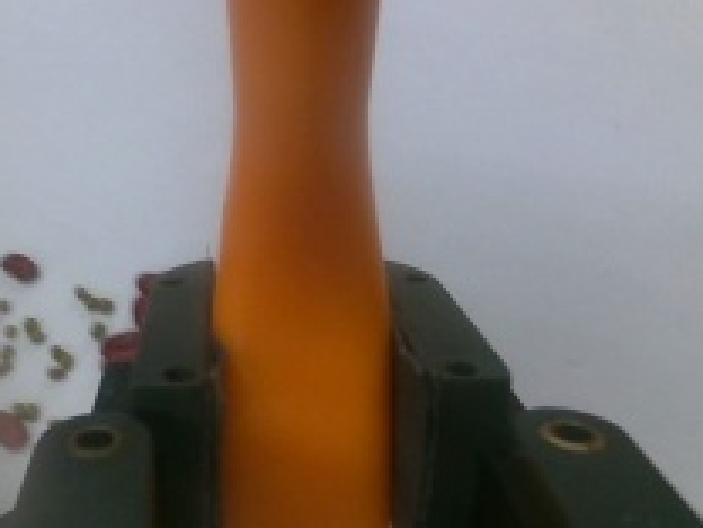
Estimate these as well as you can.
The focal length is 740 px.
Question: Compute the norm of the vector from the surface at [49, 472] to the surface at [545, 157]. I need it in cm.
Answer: approx. 22.8 cm

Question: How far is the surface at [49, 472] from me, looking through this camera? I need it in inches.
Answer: approx. 2.4 in

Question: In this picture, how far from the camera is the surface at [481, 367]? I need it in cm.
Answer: approx. 7.8 cm

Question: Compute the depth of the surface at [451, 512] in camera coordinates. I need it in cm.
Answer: approx. 7.9 cm

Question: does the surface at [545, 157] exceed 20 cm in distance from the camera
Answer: yep

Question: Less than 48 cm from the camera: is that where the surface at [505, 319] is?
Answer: yep

